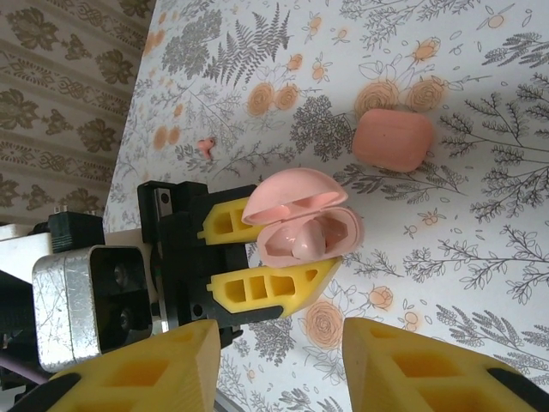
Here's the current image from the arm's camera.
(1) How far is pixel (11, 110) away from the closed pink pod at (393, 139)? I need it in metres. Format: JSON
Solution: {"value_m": 0.629}
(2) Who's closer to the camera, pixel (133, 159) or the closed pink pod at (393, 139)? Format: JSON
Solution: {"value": "closed pink pod at (393, 139)"}
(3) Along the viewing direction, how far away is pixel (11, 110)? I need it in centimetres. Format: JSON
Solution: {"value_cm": 56.0}
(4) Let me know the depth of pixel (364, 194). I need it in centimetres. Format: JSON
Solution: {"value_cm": 28.1}
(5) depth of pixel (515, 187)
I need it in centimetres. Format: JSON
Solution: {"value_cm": 21.2}
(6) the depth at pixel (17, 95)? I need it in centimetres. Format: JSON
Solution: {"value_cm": 56.3}
